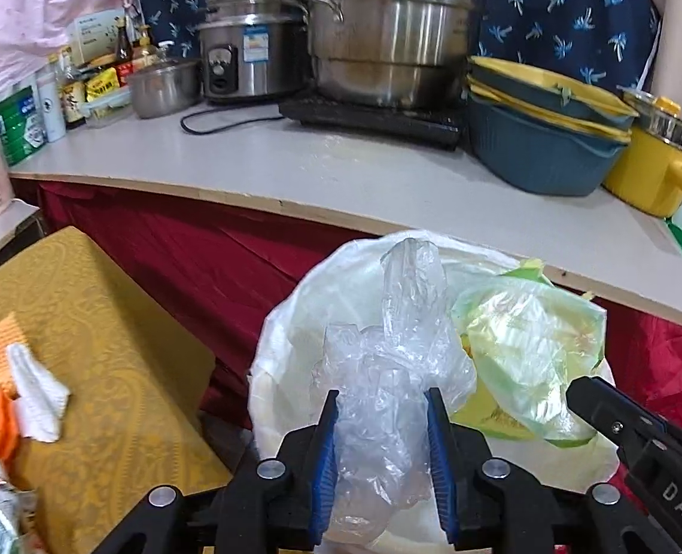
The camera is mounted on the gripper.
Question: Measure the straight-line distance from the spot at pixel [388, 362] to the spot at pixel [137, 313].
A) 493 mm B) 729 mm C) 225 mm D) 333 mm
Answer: A

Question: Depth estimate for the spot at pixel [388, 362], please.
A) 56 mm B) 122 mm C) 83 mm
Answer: B

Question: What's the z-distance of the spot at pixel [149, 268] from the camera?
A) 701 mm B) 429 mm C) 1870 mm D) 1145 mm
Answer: A

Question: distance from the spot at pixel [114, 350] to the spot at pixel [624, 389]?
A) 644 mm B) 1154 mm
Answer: A

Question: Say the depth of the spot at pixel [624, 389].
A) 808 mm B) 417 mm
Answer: B

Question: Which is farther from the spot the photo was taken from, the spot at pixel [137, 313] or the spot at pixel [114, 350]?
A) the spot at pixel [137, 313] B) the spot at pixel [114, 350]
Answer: A

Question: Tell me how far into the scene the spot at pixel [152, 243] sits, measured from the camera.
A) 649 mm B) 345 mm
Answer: A

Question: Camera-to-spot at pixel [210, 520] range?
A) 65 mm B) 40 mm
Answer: A

